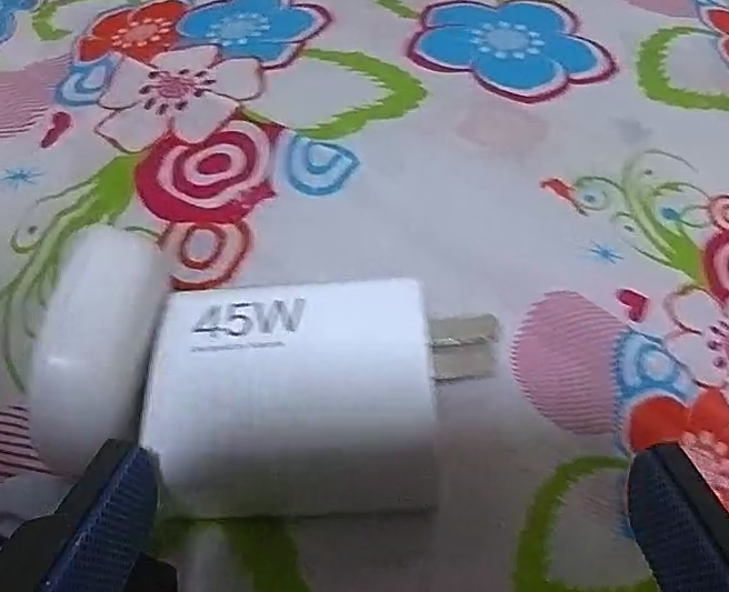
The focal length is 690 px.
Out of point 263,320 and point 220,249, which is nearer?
point 263,320

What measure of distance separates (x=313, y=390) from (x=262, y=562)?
1.51 inches

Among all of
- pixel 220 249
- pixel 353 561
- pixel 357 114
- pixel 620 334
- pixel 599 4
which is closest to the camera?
pixel 353 561

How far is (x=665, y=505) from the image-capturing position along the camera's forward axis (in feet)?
0.321

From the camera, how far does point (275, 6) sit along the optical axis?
286 mm

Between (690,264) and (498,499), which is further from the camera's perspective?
(690,264)

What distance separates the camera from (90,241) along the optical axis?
0.134m

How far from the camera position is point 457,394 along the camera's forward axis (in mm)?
153

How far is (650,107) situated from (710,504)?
170mm

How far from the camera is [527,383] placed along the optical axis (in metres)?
0.153

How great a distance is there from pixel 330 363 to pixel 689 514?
7.0 centimetres

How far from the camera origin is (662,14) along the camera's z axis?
10.52 inches

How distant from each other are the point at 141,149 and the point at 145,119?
18 mm

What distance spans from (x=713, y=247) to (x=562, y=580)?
0.348 ft

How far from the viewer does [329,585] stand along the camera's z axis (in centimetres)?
12.6

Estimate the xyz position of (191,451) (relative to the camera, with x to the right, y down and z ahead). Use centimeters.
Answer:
(-3.2, 2.8, 12.0)

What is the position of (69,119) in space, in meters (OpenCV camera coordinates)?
(-0.113, -0.066, 0.238)

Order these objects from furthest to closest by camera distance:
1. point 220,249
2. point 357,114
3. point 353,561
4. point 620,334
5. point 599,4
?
point 599,4, point 357,114, point 220,249, point 620,334, point 353,561

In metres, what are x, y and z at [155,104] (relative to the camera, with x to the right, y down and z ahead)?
(-0.078, -0.070, 0.239)

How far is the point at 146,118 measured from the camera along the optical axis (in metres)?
0.235

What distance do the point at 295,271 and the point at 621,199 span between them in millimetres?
97

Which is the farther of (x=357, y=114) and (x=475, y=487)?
(x=357, y=114)

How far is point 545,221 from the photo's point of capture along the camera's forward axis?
0.186 m
